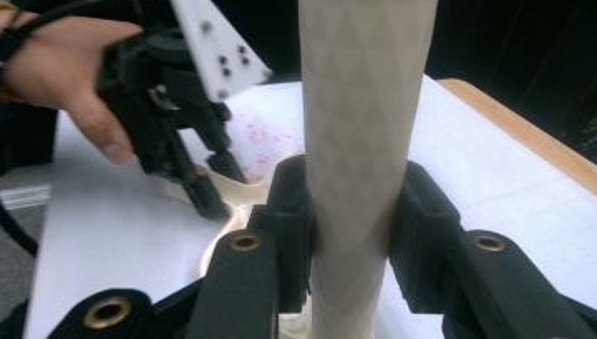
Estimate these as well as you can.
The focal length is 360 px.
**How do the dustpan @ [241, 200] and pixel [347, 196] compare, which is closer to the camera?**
pixel [347, 196]

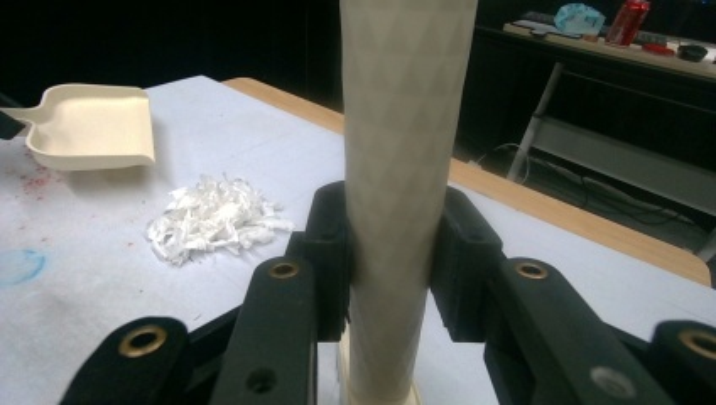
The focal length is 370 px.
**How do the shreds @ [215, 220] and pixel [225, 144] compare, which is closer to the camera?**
the shreds @ [215, 220]

